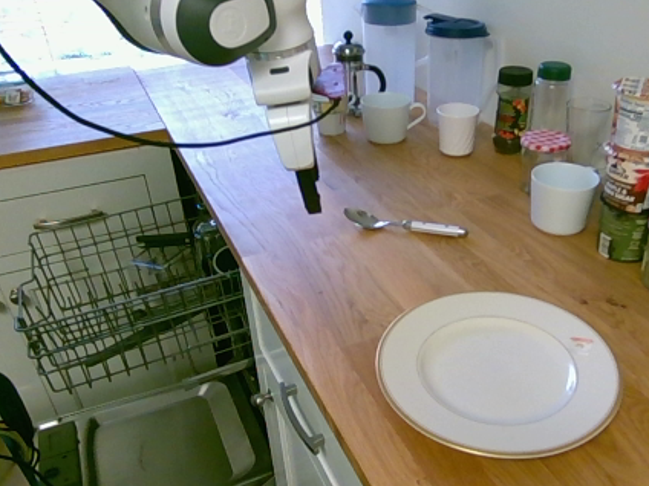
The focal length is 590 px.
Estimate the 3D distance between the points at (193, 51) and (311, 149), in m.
0.162
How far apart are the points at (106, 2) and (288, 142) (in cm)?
23.2
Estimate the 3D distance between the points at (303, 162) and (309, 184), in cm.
7.1
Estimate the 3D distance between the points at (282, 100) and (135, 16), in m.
0.169
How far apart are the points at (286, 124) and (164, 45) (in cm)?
14.6
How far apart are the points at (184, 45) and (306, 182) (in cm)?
22.7
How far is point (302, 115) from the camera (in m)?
0.667
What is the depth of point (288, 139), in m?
0.676
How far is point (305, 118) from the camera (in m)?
0.667
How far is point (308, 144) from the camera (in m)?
0.681
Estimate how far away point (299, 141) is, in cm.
67.8
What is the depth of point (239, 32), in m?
0.597
